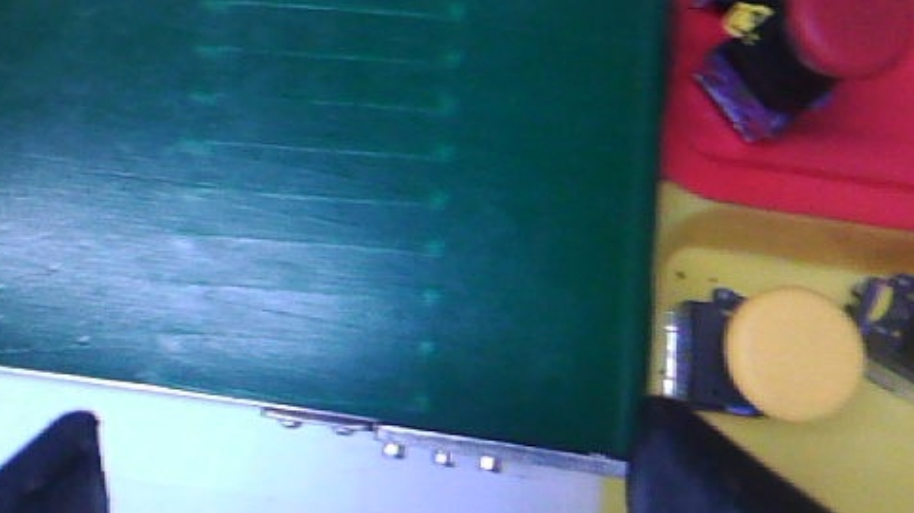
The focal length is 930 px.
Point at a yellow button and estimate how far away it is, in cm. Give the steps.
Location: (793, 348)
Opposite edges: (748, 398), (838, 308)
Apparent size = √((838 − 748)² + (398 − 308)²) = 127 px
Real size ≈ 3.6 cm
Depth = focal length × real size ÷ apparent size = 930 × 3.6 ÷ 127 = 26.4 cm
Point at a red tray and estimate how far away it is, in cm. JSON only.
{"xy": [886, 156], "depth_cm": 34.8}
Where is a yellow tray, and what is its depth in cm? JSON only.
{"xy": [890, 462], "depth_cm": 33.3}
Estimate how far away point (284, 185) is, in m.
0.278
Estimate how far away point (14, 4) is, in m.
0.285
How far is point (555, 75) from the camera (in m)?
0.285
